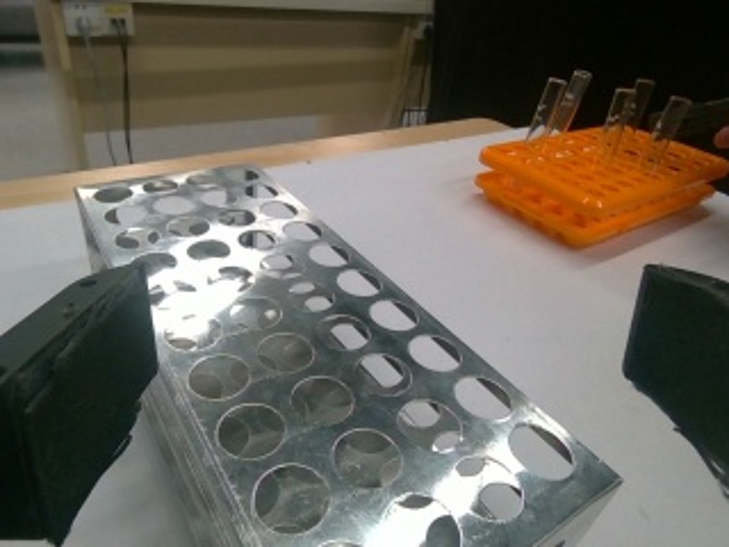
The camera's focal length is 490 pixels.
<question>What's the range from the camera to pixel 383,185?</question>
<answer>It's 47.3 cm away.</answer>
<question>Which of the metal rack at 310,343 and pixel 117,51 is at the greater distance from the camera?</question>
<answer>The more distant is pixel 117,51.</answer>
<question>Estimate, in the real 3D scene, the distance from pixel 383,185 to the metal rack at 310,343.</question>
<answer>About 32.0 cm.</answer>
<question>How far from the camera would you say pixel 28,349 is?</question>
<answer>About 6.0 cm.</answer>
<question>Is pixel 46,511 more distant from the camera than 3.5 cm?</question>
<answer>yes</answer>
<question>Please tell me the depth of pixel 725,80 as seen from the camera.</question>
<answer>Approximately 97.2 cm.</answer>
